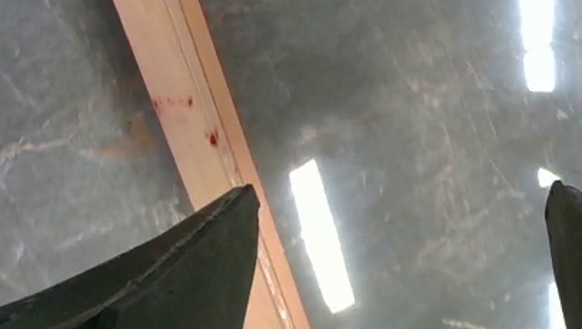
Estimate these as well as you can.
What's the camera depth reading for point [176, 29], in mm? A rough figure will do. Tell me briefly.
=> Roughly 173 mm.
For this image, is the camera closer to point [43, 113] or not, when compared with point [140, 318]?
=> No.
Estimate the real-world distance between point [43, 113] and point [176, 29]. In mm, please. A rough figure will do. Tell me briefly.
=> Straight line: 48 mm.
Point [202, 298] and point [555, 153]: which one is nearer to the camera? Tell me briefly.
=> Point [202, 298] sits closer.
